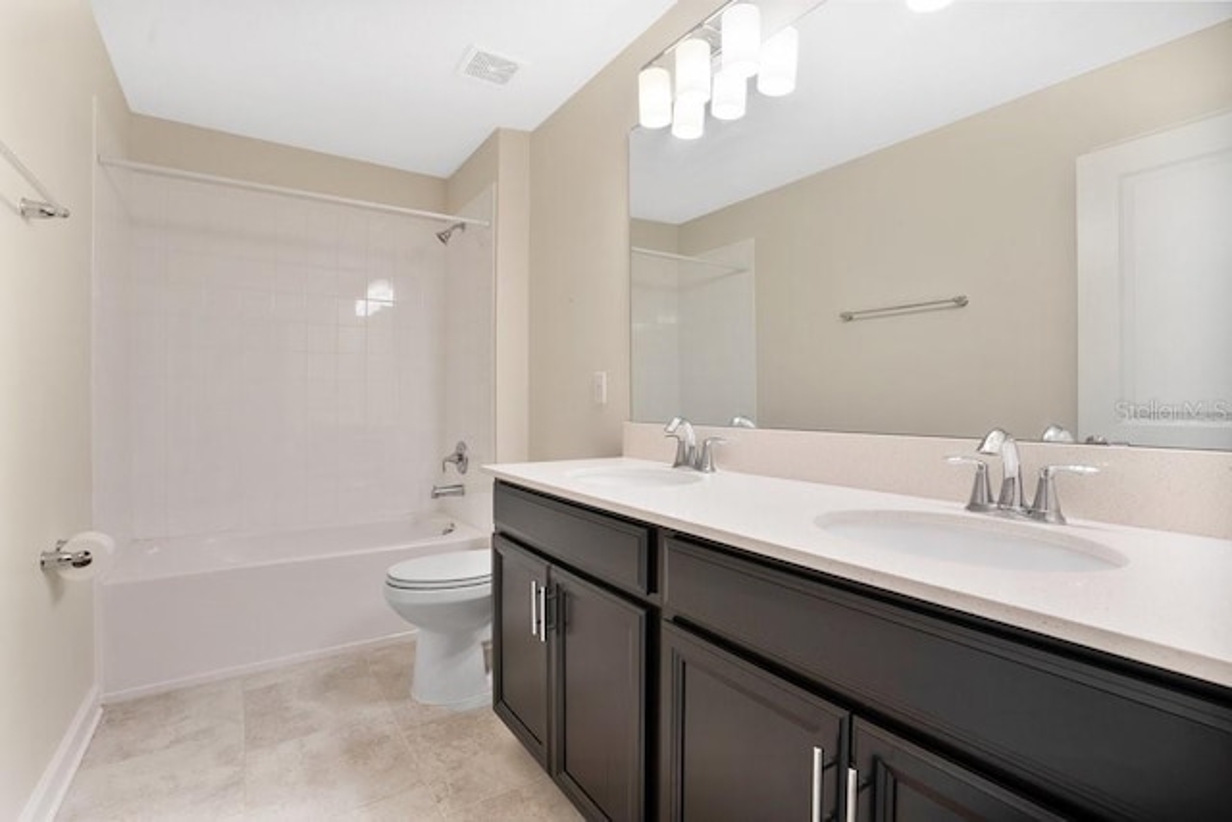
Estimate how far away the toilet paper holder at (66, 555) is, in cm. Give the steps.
Edges: (39, 559), (92, 555)
True size ≈ 13.6 cm
Apparent size = sqrt((92 - 39)^2 + (559 - 555)^2) = 53 px
Focal length ≈ 600 px
Distance = focal length * true size / apparent size = 600 * 13.6 / 53 = 154.0 cm
